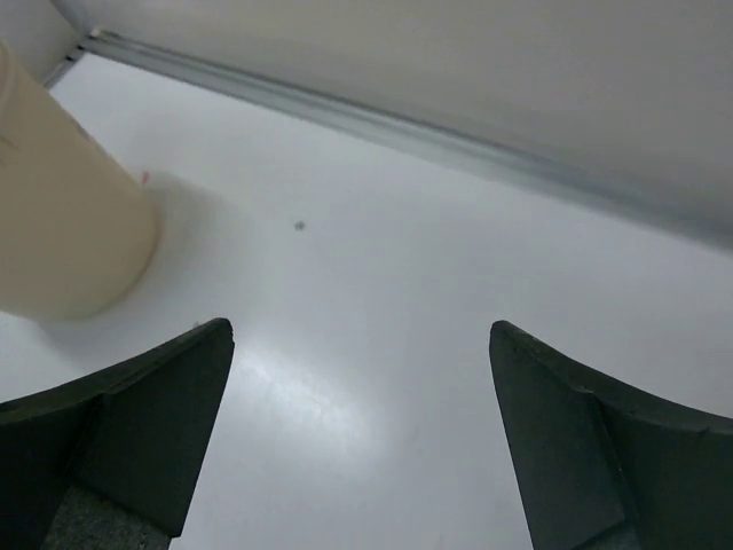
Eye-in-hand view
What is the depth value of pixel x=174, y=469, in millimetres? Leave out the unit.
107
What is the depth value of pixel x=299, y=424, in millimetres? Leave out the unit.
439
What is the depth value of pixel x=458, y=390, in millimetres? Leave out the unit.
426
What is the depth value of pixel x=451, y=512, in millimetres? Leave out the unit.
383
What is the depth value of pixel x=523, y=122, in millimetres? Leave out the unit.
496
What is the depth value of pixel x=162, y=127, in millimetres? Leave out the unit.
668
